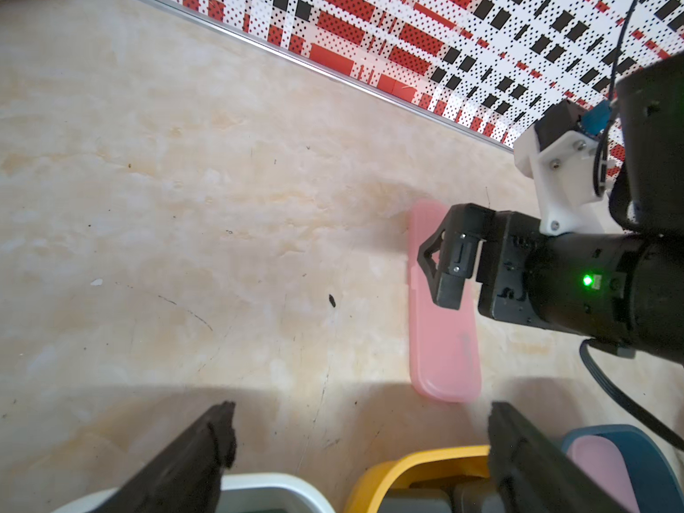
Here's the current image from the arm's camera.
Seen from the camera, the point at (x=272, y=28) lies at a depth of 0.427 m.
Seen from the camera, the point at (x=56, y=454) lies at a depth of 0.190 m.
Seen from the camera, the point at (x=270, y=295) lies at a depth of 0.270 m.
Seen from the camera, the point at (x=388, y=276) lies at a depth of 0.321 m.
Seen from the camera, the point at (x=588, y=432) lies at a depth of 0.254 m.
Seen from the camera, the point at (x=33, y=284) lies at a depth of 0.217 m.
